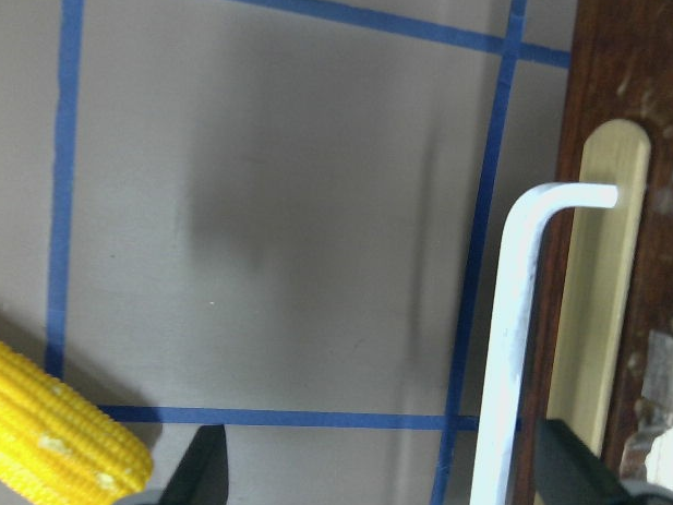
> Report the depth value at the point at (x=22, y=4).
255 mm.
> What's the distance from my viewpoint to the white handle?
171 mm.
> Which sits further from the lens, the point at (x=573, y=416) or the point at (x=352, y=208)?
The point at (x=352, y=208).
